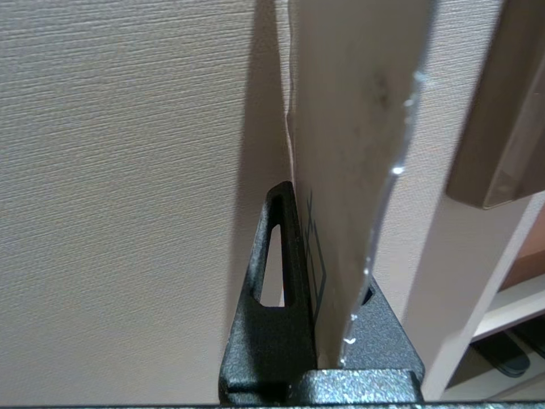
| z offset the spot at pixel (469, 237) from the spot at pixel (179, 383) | 1.3 in |
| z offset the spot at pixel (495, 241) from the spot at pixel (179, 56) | 5.5 in |
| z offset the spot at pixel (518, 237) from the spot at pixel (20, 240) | 5.5 in |
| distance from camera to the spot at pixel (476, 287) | 10.9 in |
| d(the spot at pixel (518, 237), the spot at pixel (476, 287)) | 1.9 in |
